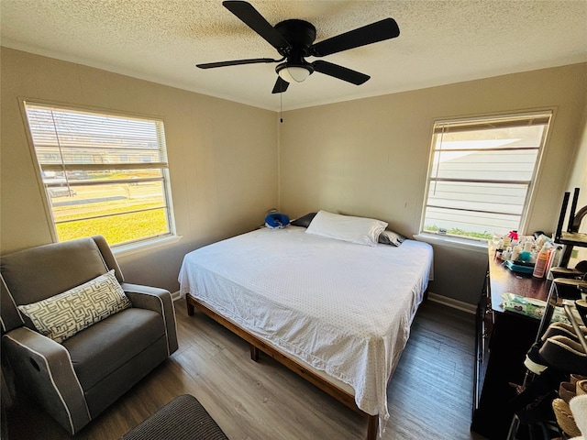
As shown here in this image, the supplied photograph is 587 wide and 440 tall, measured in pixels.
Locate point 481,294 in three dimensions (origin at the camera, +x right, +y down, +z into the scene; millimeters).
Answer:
(1950, 777, 2459)

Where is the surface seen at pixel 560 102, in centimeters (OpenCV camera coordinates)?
(221, -97, 196)

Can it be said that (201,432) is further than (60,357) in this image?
No

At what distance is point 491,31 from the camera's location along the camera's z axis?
1.50 m

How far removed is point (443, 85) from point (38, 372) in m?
3.83

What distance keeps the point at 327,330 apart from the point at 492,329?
0.92 meters

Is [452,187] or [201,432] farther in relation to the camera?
[452,187]

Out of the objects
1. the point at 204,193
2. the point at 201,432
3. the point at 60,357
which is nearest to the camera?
the point at 201,432

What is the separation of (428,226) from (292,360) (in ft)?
7.19

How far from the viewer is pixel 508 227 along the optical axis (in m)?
2.38

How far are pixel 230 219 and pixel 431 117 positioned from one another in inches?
107

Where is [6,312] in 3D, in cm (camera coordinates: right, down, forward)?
(-181, 58, 149)

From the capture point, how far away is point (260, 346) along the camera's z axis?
6.01ft

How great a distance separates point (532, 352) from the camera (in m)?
0.87

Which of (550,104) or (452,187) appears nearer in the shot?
(550,104)

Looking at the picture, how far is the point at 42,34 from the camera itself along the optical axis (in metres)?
1.55

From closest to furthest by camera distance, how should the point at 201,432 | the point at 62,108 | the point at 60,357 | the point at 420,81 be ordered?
the point at 201,432 → the point at 60,357 → the point at 62,108 → the point at 420,81

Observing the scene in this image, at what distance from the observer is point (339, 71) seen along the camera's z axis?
1622 mm

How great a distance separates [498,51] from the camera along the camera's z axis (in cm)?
176

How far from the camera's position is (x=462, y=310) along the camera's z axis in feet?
8.52

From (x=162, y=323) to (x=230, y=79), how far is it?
2336mm

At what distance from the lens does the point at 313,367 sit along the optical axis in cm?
154

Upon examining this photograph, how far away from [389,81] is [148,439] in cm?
320
